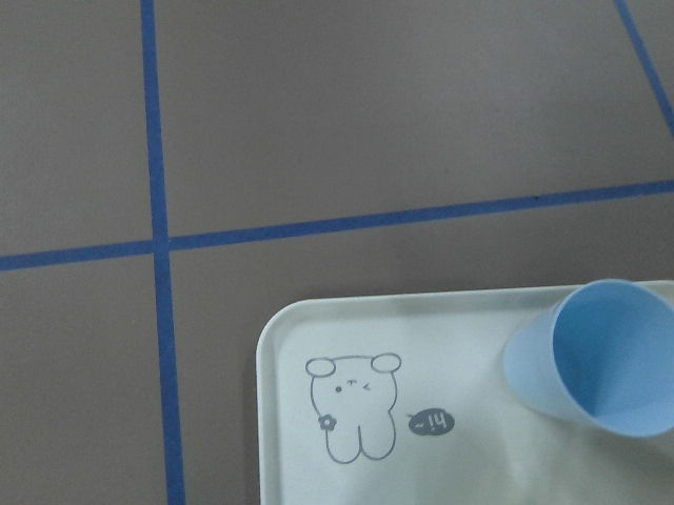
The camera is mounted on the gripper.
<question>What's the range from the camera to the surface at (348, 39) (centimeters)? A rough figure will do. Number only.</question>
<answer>39</answer>
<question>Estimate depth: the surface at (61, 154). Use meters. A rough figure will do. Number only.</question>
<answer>0.34</answer>
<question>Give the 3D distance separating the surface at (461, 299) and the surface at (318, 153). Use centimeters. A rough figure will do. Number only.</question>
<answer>14</answer>
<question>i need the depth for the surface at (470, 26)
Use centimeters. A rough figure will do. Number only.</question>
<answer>40</answer>
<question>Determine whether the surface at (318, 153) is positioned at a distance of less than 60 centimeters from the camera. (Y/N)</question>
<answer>Y</answer>
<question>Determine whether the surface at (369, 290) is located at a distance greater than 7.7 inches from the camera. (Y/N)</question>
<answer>Y</answer>
